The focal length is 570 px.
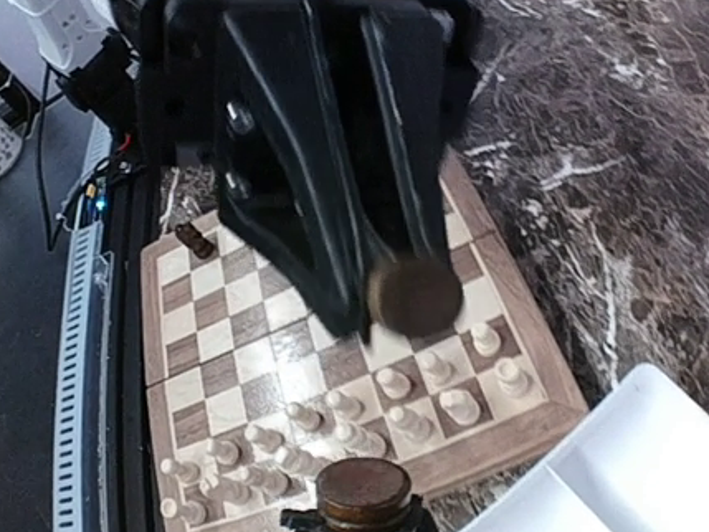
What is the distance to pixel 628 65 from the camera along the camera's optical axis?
0.428 metres

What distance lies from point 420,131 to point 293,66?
0.032 metres

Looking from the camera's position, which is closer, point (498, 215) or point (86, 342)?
point (498, 215)

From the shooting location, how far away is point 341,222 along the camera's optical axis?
110 mm

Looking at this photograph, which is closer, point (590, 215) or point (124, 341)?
point (590, 215)

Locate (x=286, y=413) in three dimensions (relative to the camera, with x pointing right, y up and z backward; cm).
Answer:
(-4.4, -9.6, -35.7)

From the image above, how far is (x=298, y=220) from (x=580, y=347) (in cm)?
26.3

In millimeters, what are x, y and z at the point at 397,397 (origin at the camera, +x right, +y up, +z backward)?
(26, -81, -341)

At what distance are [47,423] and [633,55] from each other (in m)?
0.632

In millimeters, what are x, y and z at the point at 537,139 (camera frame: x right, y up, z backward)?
(146, 100, -426)

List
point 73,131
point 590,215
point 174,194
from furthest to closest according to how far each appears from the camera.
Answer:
point 73,131 → point 174,194 → point 590,215

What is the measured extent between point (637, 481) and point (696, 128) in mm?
269

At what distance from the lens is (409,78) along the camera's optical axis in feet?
0.393

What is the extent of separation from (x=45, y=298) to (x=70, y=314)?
0.195 feet

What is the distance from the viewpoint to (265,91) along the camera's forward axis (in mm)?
119

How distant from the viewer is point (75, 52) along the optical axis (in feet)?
1.642

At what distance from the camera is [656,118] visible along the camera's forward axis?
39.3cm

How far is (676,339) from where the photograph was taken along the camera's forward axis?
314 mm

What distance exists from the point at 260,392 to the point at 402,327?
29.2cm

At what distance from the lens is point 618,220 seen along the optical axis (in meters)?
0.367

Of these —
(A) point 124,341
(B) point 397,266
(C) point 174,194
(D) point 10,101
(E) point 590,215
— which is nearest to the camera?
(B) point 397,266

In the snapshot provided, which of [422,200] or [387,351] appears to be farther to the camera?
[387,351]

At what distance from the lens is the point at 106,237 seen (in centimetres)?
56.8
